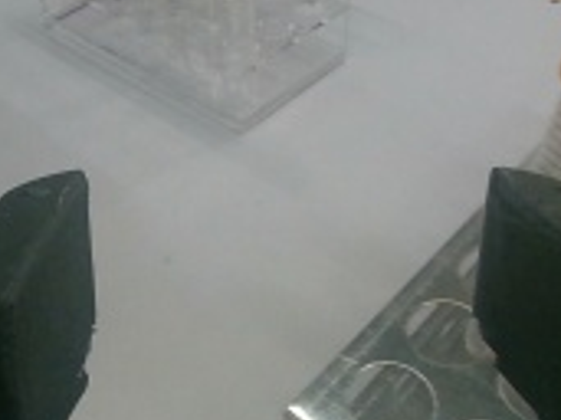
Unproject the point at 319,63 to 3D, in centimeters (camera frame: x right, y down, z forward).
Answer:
(1.9, -7.3, 36.4)

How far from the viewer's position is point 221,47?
316 mm

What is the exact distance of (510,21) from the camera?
1.339 feet

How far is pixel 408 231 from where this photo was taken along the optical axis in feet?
0.962

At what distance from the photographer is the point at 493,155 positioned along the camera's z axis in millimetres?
327

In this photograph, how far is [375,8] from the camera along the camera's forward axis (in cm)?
41.9

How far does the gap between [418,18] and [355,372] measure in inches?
11.62

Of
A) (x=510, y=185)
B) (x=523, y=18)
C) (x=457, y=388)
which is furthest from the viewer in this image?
(x=523, y=18)

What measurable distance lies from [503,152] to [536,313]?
0.249 m

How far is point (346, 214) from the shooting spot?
299mm

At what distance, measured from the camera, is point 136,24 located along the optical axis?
1.160ft

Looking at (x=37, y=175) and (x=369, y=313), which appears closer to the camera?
(x=369, y=313)

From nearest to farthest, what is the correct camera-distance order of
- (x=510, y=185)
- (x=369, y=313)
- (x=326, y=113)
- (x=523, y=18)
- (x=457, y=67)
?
(x=510, y=185)
(x=369, y=313)
(x=326, y=113)
(x=457, y=67)
(x=523, y=18)

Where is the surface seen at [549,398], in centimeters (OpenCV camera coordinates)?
(3.3, 2.3, 9.0)

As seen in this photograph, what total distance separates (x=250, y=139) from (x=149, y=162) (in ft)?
0.159

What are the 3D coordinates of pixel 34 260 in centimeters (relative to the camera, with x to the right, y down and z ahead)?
(-2.7, 0.6, 7.7)

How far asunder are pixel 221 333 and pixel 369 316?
0.054 metres

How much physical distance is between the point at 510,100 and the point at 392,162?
7.7 centimetres

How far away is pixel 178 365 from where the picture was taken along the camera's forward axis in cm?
24.5

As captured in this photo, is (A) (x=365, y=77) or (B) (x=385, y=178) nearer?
(B) (x=385, y=178)

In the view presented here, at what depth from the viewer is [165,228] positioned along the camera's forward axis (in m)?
0.292

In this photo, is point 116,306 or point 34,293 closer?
point 34,293

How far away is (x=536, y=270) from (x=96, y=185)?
0.811ft
